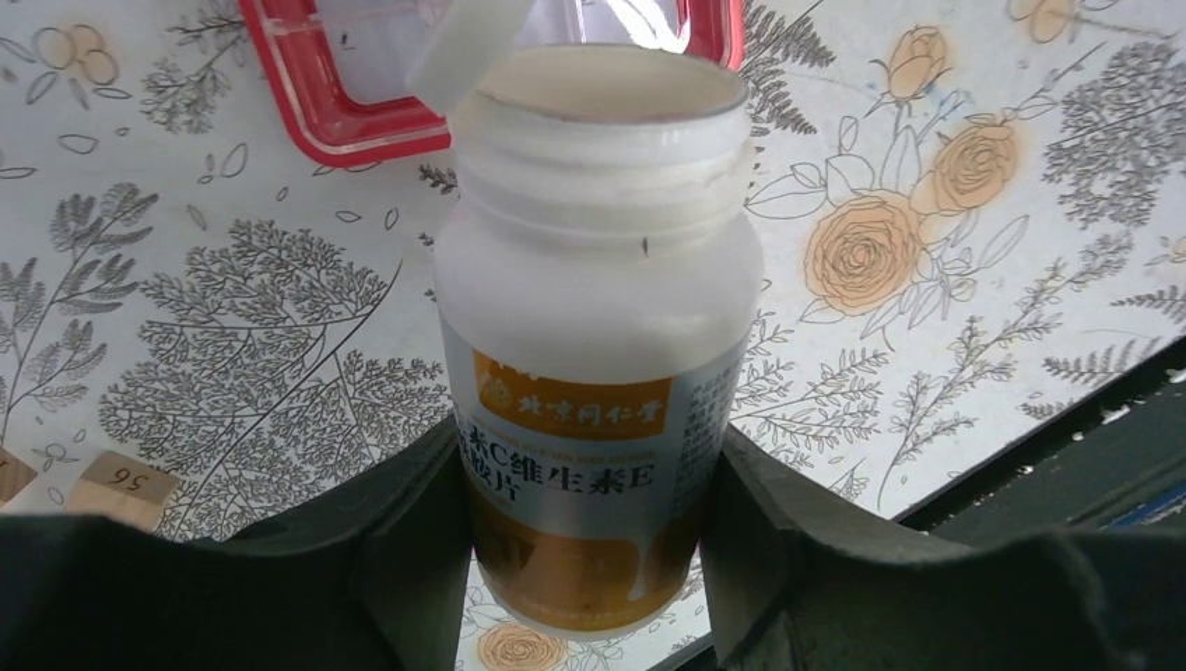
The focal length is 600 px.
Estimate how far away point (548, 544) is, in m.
0.101
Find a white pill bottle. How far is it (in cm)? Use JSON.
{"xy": [602, 309], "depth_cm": 7.4}
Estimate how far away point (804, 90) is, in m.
0.171
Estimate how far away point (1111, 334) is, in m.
0.220
